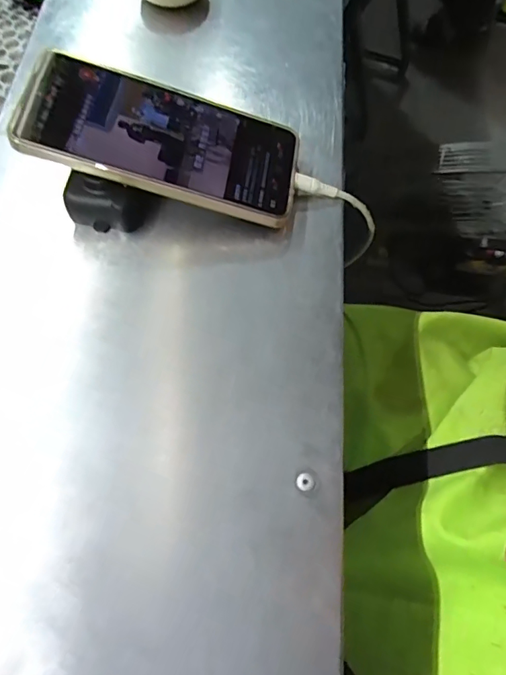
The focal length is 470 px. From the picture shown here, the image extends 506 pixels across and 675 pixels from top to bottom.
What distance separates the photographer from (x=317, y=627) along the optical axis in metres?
0.21

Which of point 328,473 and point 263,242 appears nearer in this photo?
point 328,473

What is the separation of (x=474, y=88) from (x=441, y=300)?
35.66 inches

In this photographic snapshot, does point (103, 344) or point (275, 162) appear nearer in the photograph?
point (103, 344)

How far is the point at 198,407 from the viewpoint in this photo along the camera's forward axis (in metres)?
0.26

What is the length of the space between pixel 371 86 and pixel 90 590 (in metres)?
1.60

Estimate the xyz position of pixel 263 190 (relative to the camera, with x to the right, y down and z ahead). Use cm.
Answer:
(0.7, -9.1, 29.6)

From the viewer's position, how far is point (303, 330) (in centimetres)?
27.8

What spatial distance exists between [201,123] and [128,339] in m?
0.14

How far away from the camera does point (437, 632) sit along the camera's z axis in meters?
0.32

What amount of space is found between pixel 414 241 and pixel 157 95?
0.60 meters

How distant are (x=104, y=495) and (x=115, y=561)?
1.28 inches

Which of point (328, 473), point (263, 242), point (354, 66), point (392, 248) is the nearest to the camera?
point (328, 473)

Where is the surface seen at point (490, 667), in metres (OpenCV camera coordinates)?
(0.149, 0.206, 0.288)

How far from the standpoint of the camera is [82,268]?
292mm

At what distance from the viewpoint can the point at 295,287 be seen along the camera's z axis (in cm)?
28.8

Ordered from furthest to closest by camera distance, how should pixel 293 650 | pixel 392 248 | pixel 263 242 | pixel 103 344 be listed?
1. pixel 392 248
2. pixel 263 242
3. pixel 103 344
4. pixel 293 650

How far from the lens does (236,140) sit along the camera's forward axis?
0.31 metres

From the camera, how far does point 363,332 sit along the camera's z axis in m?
0.42

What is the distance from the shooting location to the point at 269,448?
25.0 cm

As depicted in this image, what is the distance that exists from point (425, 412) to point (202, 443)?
0.22 metres

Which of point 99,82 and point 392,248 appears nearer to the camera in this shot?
point 99,82

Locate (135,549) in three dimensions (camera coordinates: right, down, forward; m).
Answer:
(-0.057, 0.103, 0.228)
